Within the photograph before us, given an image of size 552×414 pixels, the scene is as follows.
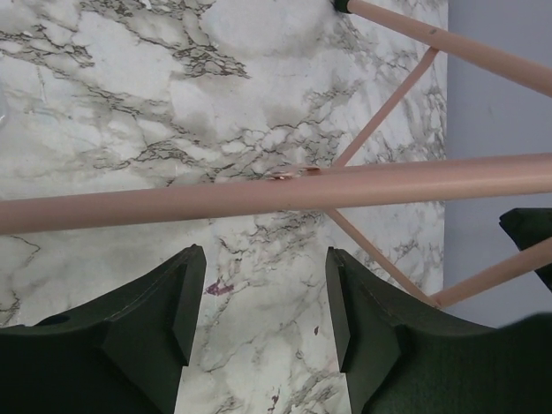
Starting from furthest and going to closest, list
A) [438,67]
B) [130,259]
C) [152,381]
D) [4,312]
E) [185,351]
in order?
1. [438,67]
2. [130,259]
3. [4,312]
4. [185,351]
5. [152,381]

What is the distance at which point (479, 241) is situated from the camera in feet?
2.233

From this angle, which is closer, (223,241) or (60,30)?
(60,30)

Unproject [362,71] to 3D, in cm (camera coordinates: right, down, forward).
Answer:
(10.7, -16.8, 42.7)

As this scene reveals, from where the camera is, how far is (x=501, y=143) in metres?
0.660

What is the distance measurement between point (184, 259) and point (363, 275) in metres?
0.063

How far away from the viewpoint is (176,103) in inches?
9.17

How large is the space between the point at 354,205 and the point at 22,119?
164mm

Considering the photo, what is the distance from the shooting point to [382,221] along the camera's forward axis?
47.8 centimetres

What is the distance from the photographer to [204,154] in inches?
9.88

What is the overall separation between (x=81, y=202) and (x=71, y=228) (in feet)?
0.039

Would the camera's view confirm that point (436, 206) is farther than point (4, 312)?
Yes

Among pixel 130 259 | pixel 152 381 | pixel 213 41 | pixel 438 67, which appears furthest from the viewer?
pixel 438 67

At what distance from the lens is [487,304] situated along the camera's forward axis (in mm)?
675

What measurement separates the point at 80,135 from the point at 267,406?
0.874 feet

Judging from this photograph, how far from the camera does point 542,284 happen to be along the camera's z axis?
24.35 inches

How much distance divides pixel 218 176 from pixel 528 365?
0.240 meters

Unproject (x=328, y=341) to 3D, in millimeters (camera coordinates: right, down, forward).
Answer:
(59, 149, 380)

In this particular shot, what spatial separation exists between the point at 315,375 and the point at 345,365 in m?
0.283

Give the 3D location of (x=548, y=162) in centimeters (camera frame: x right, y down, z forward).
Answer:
(10.5, -1.7, 13.1)

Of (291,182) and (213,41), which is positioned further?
(213,41)

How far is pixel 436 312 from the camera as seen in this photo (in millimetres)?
80

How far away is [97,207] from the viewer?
12.7 cm
